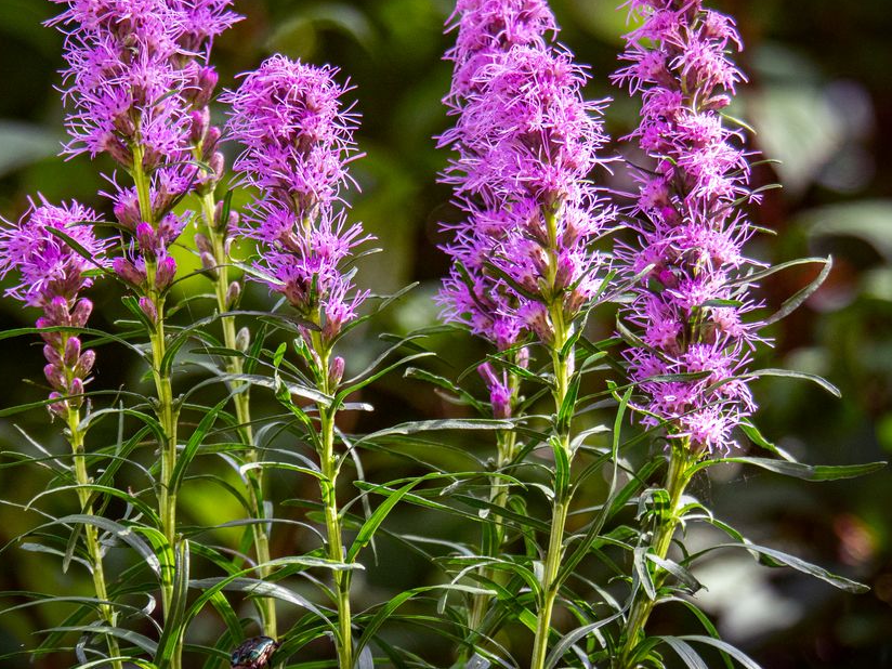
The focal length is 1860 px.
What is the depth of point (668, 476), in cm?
57.2
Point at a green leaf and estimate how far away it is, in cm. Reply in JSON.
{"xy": [805, 468], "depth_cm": 53.3}
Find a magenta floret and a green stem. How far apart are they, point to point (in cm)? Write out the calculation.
Magenta floret: pixel (686, 202), depth ~ 55.3 cm
Green stem: pixel (241, 416), depth ~ 60.1 cm
Offset across the image ~ 15.3 cm
Depth offset = 60.1 - 55.3 = 4.8 cm
Total distance = sqrt(offset across the image**2 + depth offset**2) = sqrt(15.3**2 + 4.8**2) = 16.0 cm
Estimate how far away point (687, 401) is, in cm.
54.8
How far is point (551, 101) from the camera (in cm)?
54.3
